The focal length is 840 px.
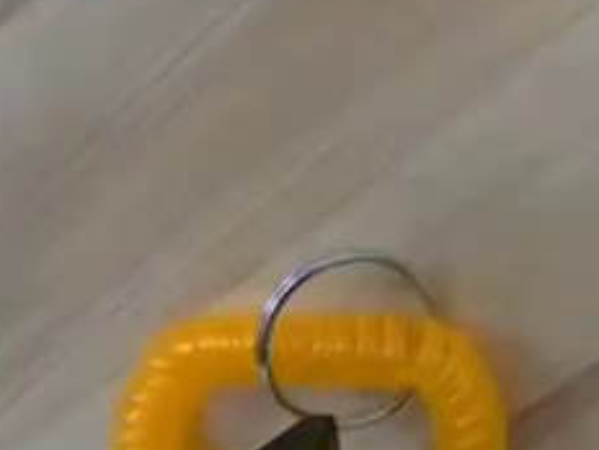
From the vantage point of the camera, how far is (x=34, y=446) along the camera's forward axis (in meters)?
0.157

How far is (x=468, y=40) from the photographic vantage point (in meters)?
0.126

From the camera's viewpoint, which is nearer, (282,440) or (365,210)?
(282,440)

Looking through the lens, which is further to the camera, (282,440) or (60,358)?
(60,358)

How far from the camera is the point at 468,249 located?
13.2 centimetres

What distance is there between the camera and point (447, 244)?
13.2 cm

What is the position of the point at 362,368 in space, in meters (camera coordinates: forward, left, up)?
(0.127, -0.010, -0.022)

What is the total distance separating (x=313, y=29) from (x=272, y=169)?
0.022 m

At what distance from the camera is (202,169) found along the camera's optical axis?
0.459 ft

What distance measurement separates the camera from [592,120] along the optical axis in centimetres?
12.3

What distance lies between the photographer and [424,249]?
133 millimetres

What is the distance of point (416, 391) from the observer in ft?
0.418

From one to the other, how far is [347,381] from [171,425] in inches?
1.16

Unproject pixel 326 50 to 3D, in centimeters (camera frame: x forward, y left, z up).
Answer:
(13.2, -0.5, 2.6)

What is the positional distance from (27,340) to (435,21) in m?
0.088

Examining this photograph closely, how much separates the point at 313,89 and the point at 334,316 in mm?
35

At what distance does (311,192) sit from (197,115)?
0.021 metres

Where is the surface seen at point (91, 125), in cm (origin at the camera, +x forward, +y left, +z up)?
(14.3, 3.2, 1.5)

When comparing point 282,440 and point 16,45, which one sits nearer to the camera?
point 282,440

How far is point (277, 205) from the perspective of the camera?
138 millimetres

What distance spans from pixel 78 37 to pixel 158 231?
3.2 centimetres
